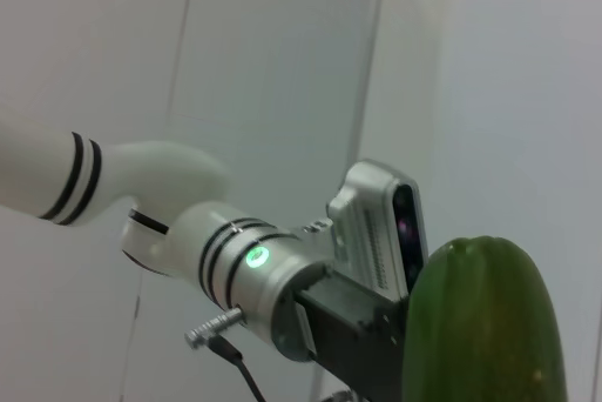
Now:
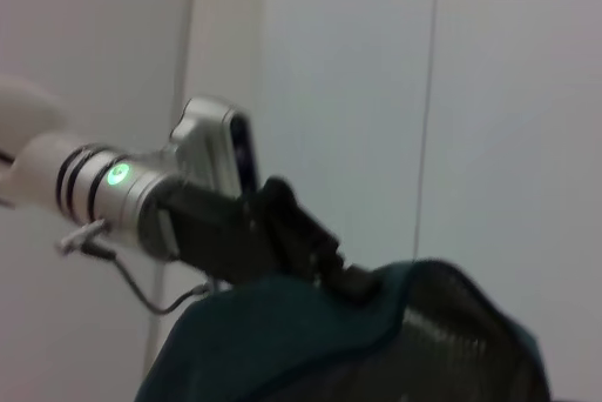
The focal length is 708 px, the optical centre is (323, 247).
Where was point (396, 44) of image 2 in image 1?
[573, 121]
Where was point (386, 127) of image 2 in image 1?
[560, 214]
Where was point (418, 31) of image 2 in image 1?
[599, 107]
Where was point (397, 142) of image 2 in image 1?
[572, 233]
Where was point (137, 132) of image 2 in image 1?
[305, 201]
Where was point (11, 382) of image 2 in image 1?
out of view
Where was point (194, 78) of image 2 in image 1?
[360, 149]
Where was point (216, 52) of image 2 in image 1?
[382, 124]
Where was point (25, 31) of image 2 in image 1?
[206, 107]
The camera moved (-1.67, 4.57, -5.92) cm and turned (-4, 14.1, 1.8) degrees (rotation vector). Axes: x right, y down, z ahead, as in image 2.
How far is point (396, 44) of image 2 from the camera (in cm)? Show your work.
In image 1: (573, 121)
Lens distortion: small
Corrected for the turn = (573, 121) rotated by (4, -14.1, -1.8) degrees = (387, 72)
Disparity in y = 72 - 44 = 28 px
Pixels from centre = 72 - 247 = -175 px
Depth = (focal length * move down - pixels from centre * move ahead) / disparity = (708 * 4.57 - (-175) * (-5.92)) / 28 = (3235.56 - 1036) / 28 = 2199.56 / 28 = 78.6 cm
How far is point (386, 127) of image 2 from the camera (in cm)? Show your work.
In image 1: (560, 214)
Lens distortion: small
Corrected for the turn = (560, 214) rotated by (4, -14.1, -1.8) degrees = (377, 162)
Disparity in y = 162 - 127 = 35 px
Pixels from centre = 162 - 247 = -85 px
Depth = (focal length * move down - pixels from centre * move ahead) / disparity = (708 * 4.57 - (-85) * (-5.92)) / 35 = (3235.56 - 503.2) / 35 = 2732.36 / 35 = 78.1 cm
